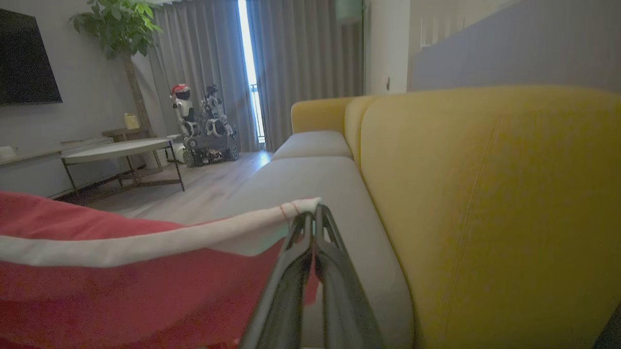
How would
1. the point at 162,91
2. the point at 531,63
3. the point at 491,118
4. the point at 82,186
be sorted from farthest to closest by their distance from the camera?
the point at 162,91 > the point at 82,186 > the point at 531,63 > the point at 491,118

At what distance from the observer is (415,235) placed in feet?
1.583

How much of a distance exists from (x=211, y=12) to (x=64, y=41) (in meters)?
1.715

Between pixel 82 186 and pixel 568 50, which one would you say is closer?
pixel 568 50

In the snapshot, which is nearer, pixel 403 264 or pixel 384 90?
pixel 403 264

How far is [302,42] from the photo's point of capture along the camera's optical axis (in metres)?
3.178

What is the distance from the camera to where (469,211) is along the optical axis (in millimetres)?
334

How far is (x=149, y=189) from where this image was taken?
224.8cm

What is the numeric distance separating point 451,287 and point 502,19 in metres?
0.763

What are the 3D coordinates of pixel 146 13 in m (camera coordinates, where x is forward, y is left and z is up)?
(2.633, 1.892, 2.087)

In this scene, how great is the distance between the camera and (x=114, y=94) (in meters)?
2.769

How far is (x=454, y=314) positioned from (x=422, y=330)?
0.298 feet

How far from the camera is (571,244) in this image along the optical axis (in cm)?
31.1

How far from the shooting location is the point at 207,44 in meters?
3.258

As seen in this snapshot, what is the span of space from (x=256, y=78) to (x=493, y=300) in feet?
12.003

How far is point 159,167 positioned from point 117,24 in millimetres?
1574

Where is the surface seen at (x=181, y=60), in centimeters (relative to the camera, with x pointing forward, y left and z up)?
(334.9, 184.3, 191.7)

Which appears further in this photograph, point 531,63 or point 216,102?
point 216,102

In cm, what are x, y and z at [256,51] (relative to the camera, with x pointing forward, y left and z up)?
(324.8, 74.8, 196.4)

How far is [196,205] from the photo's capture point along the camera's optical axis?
71.40 inches

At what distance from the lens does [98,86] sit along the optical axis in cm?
257.3

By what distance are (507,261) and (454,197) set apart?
4.55 inches

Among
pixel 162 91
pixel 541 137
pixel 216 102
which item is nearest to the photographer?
pixel 541 137
